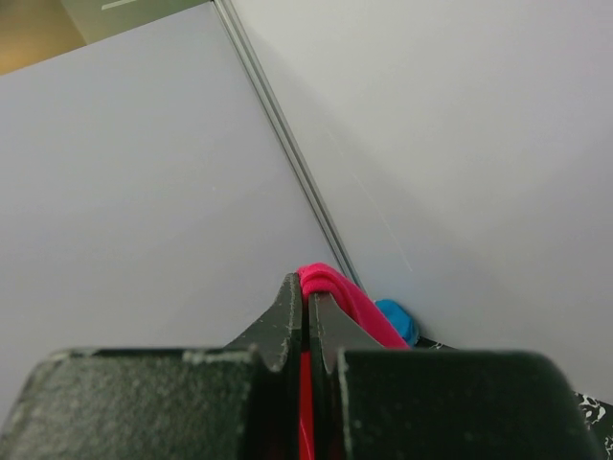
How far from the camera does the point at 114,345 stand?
75.9cm

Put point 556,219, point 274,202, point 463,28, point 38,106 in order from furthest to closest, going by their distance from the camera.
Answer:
point 274,202 → point 38,106 → point 556,219 → point 463,28

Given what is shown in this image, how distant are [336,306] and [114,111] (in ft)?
2.606

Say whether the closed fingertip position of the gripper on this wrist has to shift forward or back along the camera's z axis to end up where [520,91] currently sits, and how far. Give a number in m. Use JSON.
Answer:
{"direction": "forward", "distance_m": 0.324}

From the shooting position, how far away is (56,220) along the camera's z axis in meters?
0.700

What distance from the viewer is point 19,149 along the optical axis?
2.188ft

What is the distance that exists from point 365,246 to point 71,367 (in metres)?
0.920

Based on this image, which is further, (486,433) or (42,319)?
(42,319)

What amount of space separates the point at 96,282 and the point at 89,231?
101mm

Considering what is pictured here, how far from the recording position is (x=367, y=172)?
2.548 feet

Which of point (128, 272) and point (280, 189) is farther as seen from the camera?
point (280, 189)

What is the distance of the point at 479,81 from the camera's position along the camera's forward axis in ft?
1.655

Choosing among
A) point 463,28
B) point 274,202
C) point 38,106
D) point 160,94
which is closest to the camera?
point 463,28

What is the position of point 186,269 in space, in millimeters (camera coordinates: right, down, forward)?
(-274, 79, 828)

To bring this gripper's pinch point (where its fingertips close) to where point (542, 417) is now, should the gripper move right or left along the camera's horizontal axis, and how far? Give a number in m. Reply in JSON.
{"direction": "right", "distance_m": 0.021}

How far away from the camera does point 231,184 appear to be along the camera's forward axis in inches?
34.29

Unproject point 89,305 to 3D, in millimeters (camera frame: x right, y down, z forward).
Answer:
(-436, 140, 734)

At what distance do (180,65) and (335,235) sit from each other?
0.543 m

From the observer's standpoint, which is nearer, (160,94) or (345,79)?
(345,79)

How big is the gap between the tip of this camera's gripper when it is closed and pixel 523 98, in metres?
0.467

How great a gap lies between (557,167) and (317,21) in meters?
0.456

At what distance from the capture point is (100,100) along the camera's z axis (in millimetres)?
726

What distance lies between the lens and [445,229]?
2.294ft

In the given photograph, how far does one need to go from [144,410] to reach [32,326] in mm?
841

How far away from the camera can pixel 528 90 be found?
1.528 feet

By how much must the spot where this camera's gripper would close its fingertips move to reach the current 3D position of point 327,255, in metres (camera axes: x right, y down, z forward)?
(0.047, 0.038, 0.872)

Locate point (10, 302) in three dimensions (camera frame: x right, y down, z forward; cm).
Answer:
(-54.3, 12.3, 67.0)
